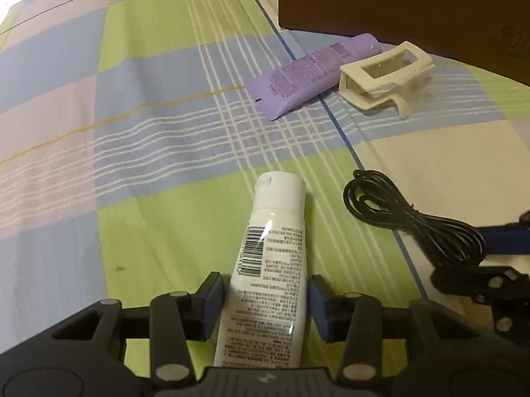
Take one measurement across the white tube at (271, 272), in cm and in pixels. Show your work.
Real size ≈ 3.5 cm
Opposite edges: (235, 267), (307, 277)
Apparent size = √((307 - 235)² + (277 - 267)²) = 73 px
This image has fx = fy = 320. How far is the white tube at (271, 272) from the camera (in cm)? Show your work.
Depth = focal length · real size / apparent size = 320 · 3.5 / 73 = 15.3 cm
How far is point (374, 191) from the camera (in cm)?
18.6
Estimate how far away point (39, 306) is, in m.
0.157
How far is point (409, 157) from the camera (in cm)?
20.8
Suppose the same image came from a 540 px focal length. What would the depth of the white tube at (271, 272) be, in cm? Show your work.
Depth = focal length · real size / apparent size = 540 · 3.5 / 73 = 25.9 cm
